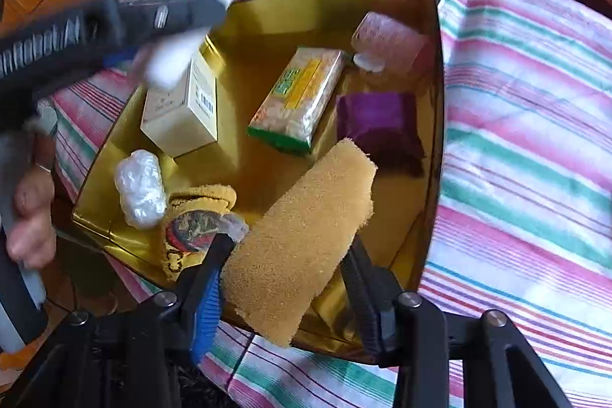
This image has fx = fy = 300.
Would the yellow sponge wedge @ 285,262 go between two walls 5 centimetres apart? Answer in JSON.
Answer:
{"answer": true}
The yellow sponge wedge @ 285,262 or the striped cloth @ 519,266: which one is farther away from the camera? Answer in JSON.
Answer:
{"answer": "striped cloth"}
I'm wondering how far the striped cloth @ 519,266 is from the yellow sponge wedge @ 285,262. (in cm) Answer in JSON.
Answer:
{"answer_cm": 16.5}
